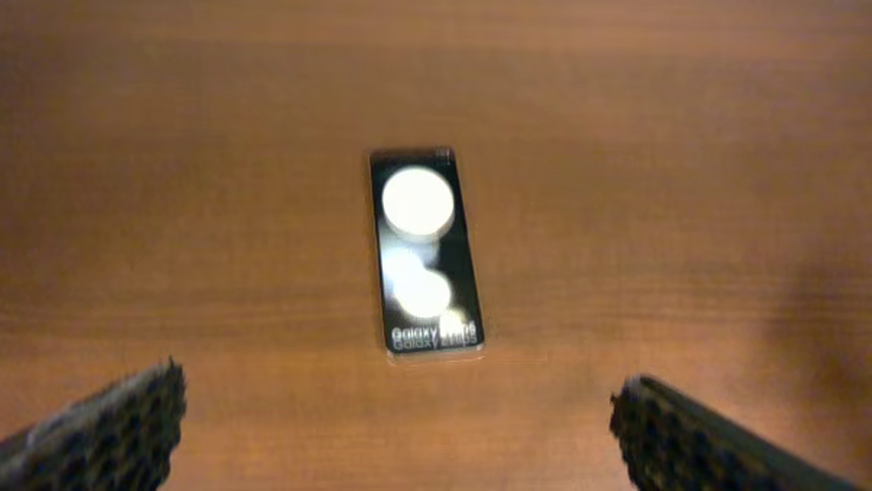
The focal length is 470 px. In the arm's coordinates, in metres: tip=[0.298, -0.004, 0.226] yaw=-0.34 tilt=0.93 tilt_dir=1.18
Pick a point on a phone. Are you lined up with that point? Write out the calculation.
Phone: pixel (432, 317)
Spot straight below the gripper: (383, 447)
Gap right in the picture ~ 0.032 m
Gap up in the picture ~ 0.083 m
Picture right, in the arm's axes = (cos(yaw), sin(yaw)) = (cos(-0.34), sin(-0.34)) = (0.943, -0.333)
Picture up, in the arm's axes = (-sin(yaw), cos(yaw)) = (0.333, 0.943)
Move = gap right * picture right + gap up * picture up = 0.032 * (0.943, -0.333) + 0.083 * (0.333, 0.943) = (0.058, 0.068) m
Goal = tip + move = (0.298, -0.004) + (0.058, 0.068) = (0.356, 0.064) m
Distance to move = sqrt(0.058**2 + 0.068**2) = 0.089 m
Lined up (within 0.02 m)? 0.089 >= 0.02, so no
